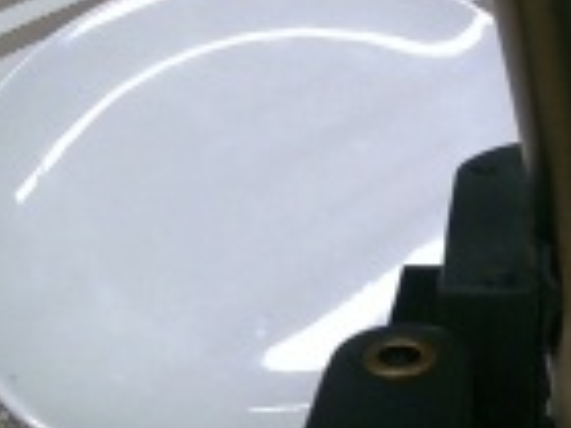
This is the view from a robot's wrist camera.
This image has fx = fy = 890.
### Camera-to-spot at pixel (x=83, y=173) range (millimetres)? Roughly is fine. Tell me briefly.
Maybe 309mm.

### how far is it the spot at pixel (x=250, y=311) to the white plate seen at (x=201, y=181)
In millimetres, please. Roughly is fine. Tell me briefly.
Just about 52mm.

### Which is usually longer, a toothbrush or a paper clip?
A toothbrush

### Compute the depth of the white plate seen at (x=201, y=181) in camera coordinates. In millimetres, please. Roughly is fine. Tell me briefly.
Somewhere near 304mm.

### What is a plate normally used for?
Serving and eating food

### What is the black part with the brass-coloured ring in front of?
It is in front of a shiny white plate.

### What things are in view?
A shiny white plate and a black gripper part with a brass-coloured ring are in view.

